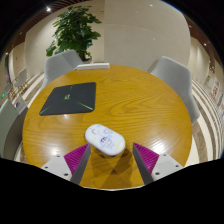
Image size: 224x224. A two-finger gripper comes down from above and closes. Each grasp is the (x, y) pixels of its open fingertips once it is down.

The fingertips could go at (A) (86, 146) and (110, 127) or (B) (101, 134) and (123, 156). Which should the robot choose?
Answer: A

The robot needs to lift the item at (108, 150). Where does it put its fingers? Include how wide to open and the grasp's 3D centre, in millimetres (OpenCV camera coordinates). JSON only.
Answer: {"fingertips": [[95, 152], [113, 129]], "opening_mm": 82, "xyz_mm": [-19, 74, 217]}

